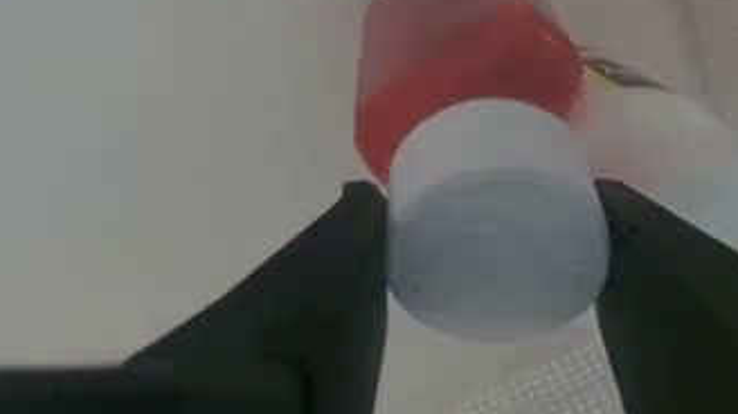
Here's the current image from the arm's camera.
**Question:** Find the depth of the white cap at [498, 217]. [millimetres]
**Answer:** 90

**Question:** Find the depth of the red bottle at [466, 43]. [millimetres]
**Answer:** 126

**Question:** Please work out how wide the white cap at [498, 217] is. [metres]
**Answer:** 0.026

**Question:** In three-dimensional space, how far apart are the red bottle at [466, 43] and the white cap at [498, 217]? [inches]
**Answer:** 1.7

